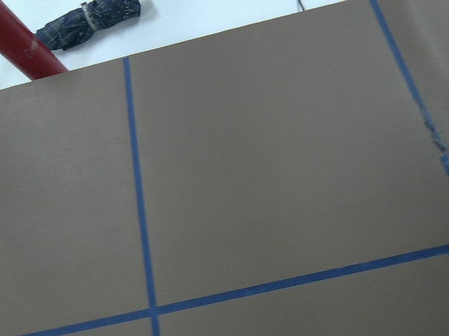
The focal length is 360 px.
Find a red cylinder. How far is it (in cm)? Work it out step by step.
Pixel: (21, 48)
Endpoints: (8, 59), (34, 34)
Apparent span = sqrt((34 - 8)^2 + (59 - 34)^2) = 36 px
Physical span: about 6.0 cm
Depth = focal length * physical span / apparent span = 360 * 6.0 / 36 = 60.0 cm
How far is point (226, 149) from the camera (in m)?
0.503
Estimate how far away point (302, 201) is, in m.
0.463
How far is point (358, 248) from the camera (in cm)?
43.4
